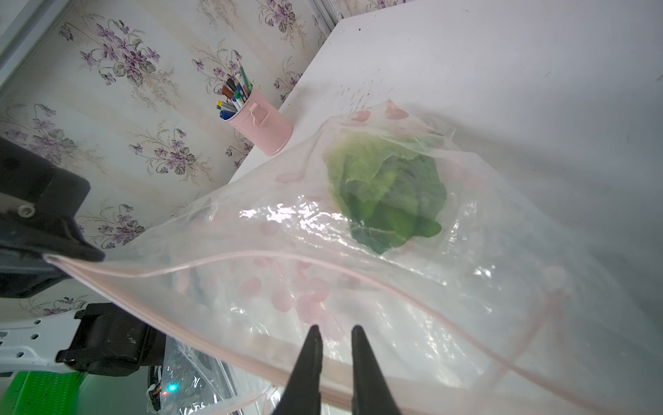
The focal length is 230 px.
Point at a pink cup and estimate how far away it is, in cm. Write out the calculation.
Pixel: (259, 120)
Edges: (249, 140), (276, 109)
Span in the image = √((276 − 249)² + (140 − 109)²) = 41 px
Physical span ≈ 8.3 cm
Depth = focal length × physical span / span in the image = 230 × 8.3 / 41 = 46.6 cm
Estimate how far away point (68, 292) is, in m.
0.55
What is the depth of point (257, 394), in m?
0.29
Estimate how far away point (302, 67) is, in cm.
70.1
